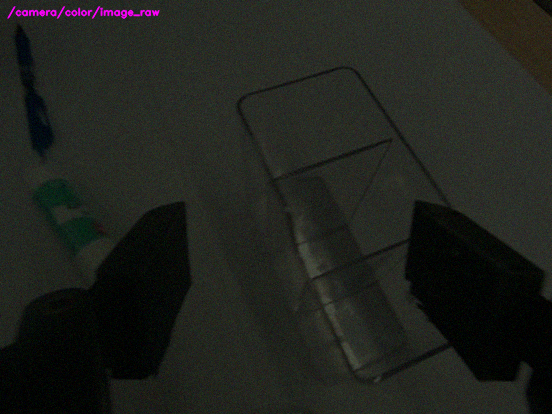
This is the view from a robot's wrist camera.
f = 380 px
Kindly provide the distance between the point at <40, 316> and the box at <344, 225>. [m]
~0.209 metres

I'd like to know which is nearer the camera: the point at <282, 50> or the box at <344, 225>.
The box at <344, 225>

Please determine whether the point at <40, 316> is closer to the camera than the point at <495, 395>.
Yes

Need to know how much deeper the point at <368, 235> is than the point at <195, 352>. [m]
~0.034 metres

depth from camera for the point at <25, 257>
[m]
~0.236 metres

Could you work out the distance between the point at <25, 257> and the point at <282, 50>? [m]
~0.252 metres

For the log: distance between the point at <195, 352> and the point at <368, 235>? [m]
~0.130 metres

